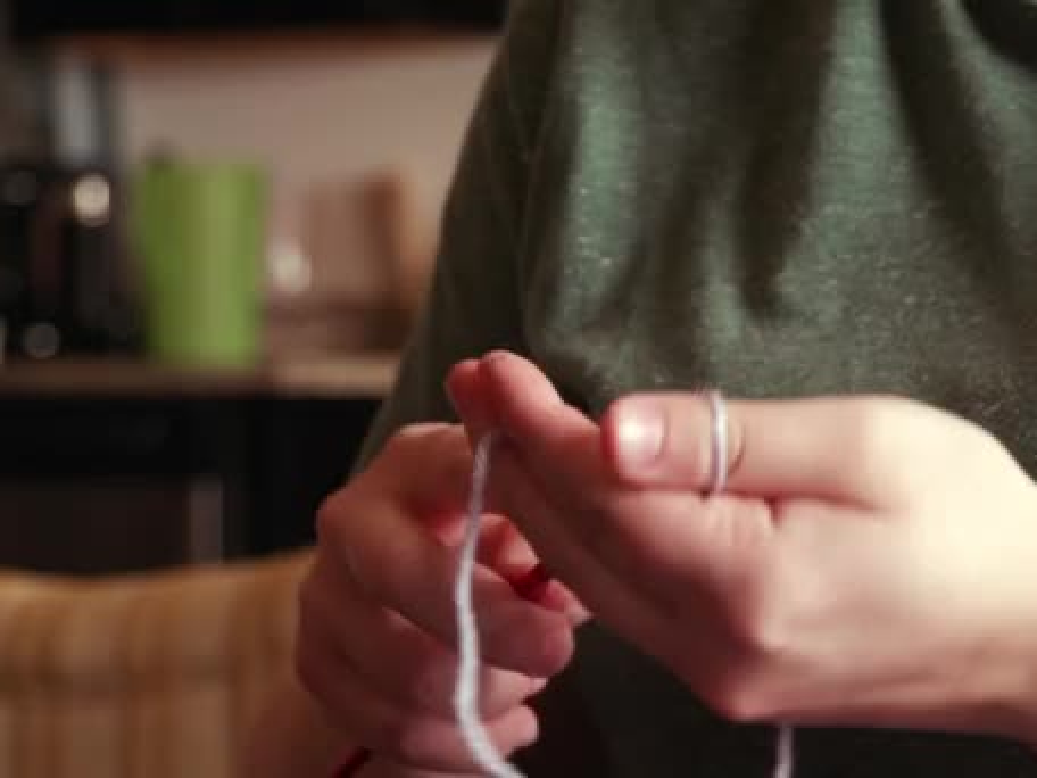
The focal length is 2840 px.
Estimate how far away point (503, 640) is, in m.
0.59
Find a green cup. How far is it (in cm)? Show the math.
Pixel: (201, 260)
Opposite edges: (196, 162), (208, 365)
Apparent size = √((208 − 196)² + (365 − 162)²) = 203 px
True size ≈ 13.5 cm
Distance from the camera = focal length × true size / apparent size = 2840 × 13.5 / 203 = 188.9 cm
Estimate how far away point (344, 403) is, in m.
1.71
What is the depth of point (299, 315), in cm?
204.2
